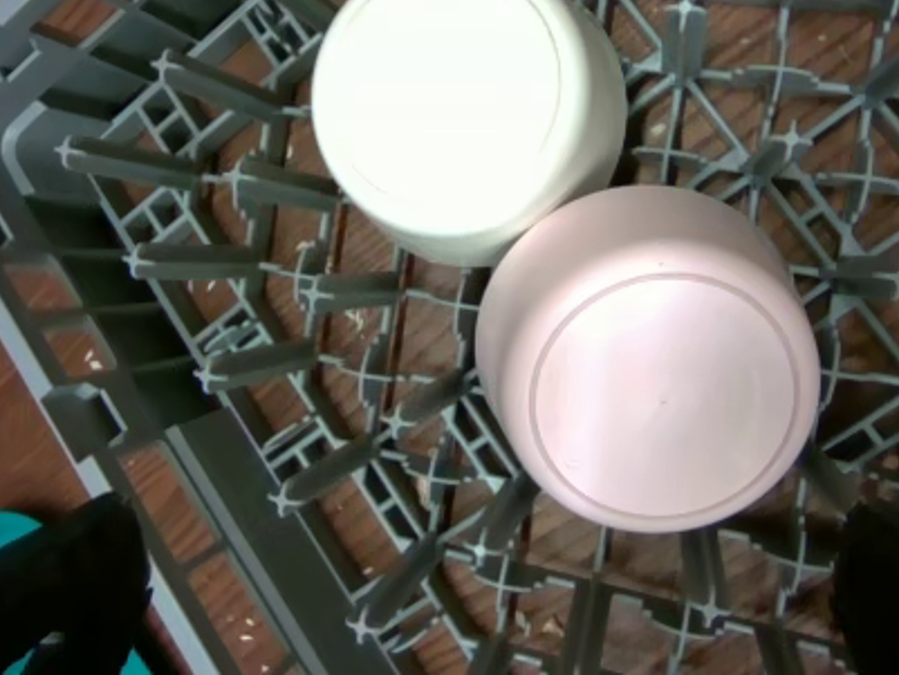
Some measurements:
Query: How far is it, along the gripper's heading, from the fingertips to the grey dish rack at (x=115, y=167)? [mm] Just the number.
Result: 214
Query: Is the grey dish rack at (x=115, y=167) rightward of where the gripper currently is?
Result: Nope
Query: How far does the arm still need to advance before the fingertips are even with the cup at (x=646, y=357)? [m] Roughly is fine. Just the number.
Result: 0.11
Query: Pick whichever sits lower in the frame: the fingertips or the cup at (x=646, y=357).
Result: The fingertips
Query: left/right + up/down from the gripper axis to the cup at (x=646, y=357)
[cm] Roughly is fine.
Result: 5 right, 4 down
